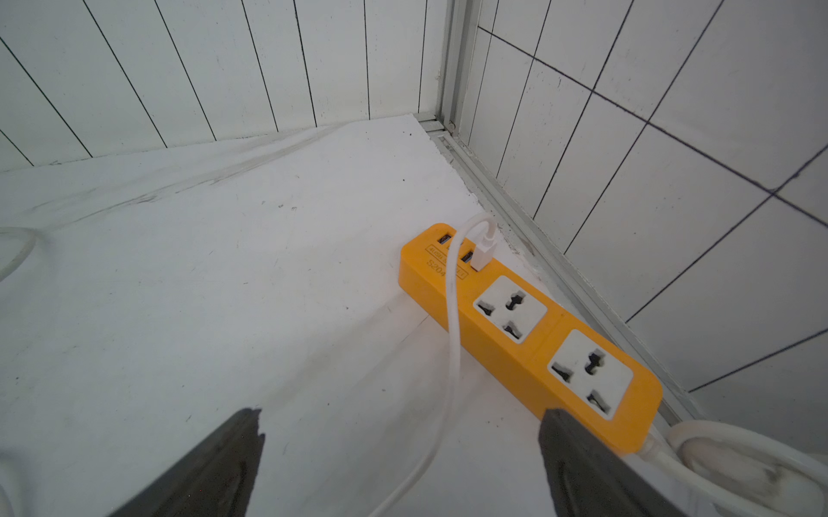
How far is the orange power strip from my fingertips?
About 10.3 cm.
